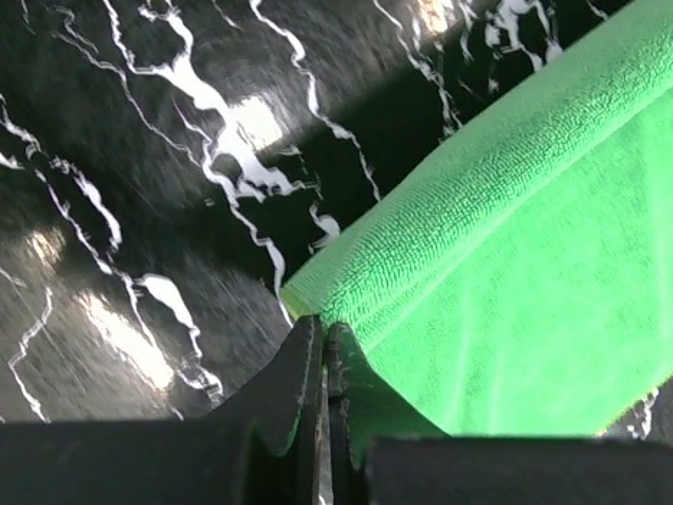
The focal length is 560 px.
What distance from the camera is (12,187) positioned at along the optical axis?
0.185 m

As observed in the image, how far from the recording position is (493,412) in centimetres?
27.1

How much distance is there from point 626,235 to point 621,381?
84mm

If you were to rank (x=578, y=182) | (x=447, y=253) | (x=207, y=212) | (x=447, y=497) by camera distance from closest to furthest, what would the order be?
(x=447, y=497) < (x=447, y=253) < (x=207, y=212) < (x=578, y=182)

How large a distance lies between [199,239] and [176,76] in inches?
2.32

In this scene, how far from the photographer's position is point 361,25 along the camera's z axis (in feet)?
0.701

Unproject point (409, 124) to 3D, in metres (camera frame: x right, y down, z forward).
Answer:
(0.030, -0.053, 0.232)

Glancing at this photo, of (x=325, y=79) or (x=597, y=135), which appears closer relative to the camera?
(x=597, y=135)

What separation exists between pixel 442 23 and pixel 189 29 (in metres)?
0.100

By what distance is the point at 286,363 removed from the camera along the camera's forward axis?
4.25 inches

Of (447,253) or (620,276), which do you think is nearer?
(447,253)

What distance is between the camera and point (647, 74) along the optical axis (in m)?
0.195

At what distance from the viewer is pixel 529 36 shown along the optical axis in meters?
0.242

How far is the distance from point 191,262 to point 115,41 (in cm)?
8.1

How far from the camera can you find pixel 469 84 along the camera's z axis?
237 mm

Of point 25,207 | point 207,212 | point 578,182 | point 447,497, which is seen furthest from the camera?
point 578,182

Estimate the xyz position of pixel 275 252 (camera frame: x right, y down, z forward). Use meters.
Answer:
(-0.025, 0.000, 0.225)

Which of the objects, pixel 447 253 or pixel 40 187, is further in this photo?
pixel 40 187

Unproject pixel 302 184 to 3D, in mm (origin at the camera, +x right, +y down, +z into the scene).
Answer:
(-13, -27, 222)

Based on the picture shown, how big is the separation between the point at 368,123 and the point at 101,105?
0.325 feet

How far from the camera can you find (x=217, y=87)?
0.658 ft

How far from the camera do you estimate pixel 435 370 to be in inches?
9.79

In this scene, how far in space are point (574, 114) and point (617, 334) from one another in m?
0.151
